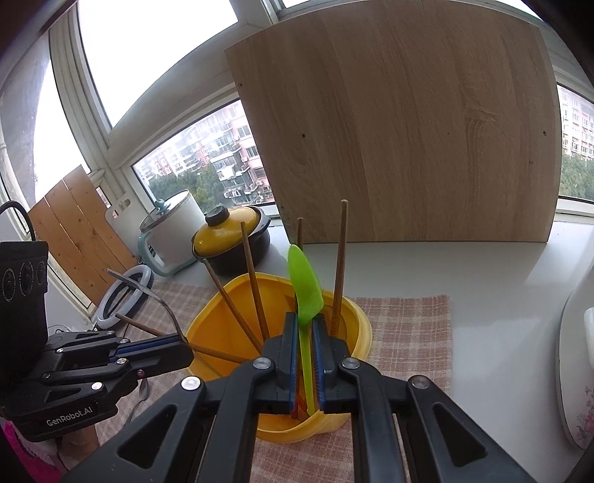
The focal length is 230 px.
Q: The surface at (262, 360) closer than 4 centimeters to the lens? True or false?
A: False
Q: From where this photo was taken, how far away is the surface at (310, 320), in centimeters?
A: Around 11.9 centimeters
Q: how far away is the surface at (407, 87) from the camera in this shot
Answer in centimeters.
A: Around 22.0 centimeters
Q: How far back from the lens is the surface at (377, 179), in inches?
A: Around 12.9 inches
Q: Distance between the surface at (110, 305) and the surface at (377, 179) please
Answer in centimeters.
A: Around 82.6 centimeters
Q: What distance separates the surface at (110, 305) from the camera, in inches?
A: Around 21.7 inches
